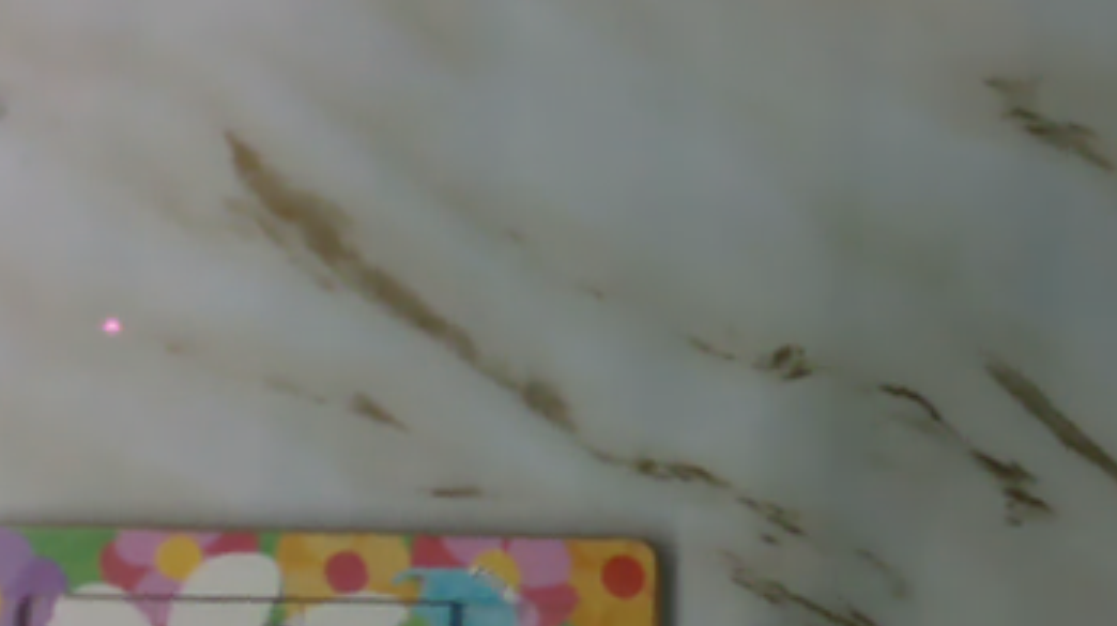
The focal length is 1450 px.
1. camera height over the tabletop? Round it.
31 cm
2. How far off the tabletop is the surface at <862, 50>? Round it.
0 cm
